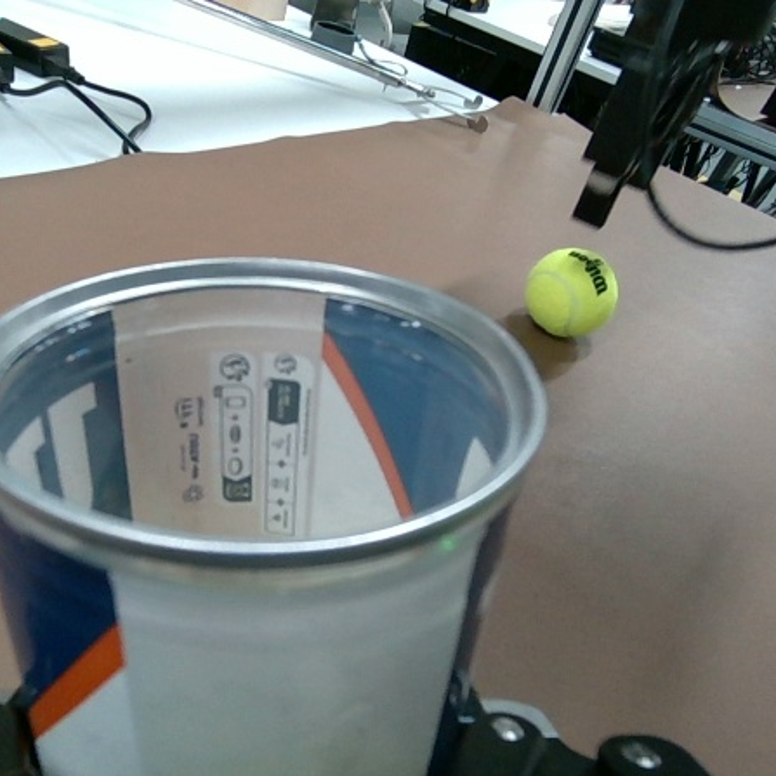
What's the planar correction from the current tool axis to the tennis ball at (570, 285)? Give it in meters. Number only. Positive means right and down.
[0.209, -0.135]
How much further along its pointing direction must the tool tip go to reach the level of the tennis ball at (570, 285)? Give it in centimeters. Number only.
34.4
